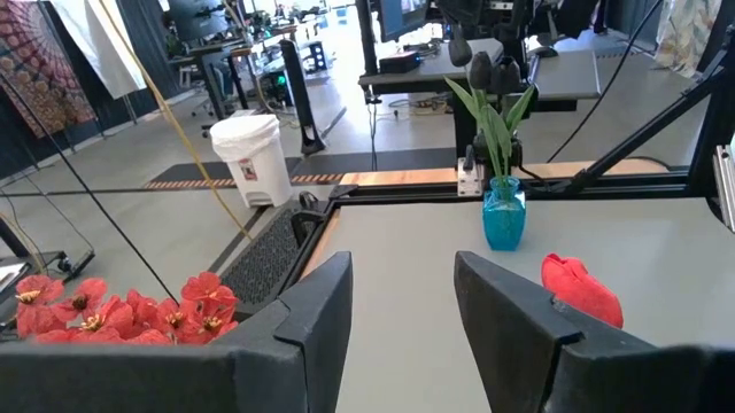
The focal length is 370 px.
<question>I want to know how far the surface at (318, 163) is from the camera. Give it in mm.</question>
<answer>3147 millimeters</answer>
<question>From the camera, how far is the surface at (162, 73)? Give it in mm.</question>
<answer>4831 millimeters</answer>
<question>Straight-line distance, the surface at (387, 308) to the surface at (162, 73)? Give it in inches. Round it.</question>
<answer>214 inches</answer>
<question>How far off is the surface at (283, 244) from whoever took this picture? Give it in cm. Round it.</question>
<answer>126 centimeters</answer>
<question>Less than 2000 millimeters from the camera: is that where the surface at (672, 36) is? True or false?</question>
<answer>false</answer>
